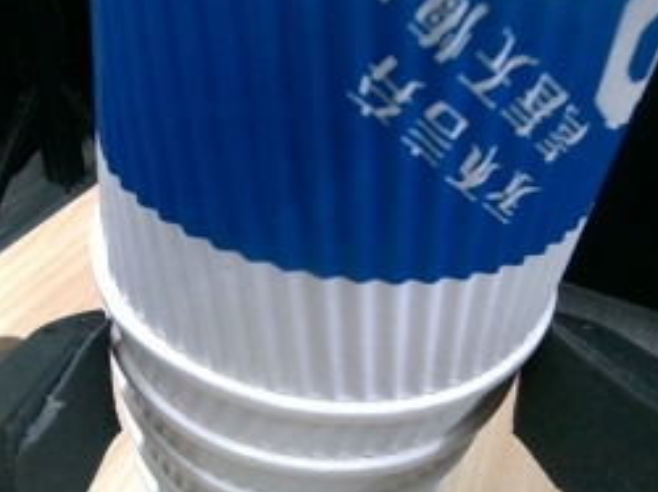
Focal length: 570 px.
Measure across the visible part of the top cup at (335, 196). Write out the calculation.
Real size ≈ 5.4 cm
Edges: (103, 196), (593, 196)
Apparent size = 593 - 103 = 490 px
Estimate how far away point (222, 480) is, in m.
0.08
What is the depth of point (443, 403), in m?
0.07
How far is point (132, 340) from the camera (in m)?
0.07
